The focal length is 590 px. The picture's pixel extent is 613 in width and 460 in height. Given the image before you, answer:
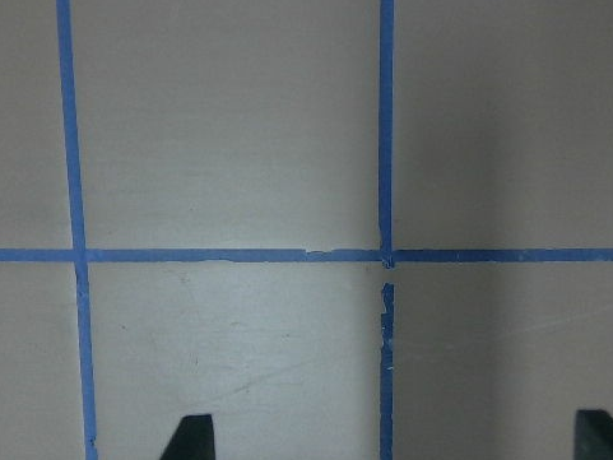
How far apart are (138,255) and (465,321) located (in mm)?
261

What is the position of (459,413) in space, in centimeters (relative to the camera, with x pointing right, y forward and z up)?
(12.2, 47.0, -14.7)

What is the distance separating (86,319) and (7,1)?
24.7cm

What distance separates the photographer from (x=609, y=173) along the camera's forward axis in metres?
0.430

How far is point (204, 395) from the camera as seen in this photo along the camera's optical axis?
485mm

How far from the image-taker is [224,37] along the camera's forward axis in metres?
0.438

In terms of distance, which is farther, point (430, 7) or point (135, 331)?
point (135, 331)

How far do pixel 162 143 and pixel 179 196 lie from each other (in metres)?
0.042

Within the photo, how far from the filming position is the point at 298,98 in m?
0.441

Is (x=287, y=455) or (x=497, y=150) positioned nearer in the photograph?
(x=497, y=150)

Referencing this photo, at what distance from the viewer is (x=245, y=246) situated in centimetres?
46.3

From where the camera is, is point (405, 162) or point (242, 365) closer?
point (405, 162)

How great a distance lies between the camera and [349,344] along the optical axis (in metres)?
0.468

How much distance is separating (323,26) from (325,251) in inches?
6.66

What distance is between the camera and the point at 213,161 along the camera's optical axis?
0.454 meters

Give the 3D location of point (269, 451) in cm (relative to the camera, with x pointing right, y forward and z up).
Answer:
(-3.0, 48.8, -18.0)

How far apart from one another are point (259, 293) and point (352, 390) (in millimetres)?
107

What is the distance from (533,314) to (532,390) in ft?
0.205

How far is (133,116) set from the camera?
1.488 feet

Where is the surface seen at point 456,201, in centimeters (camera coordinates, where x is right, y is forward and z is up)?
(11.4, 44.3, 2.1)

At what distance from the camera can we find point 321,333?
0.469 metres
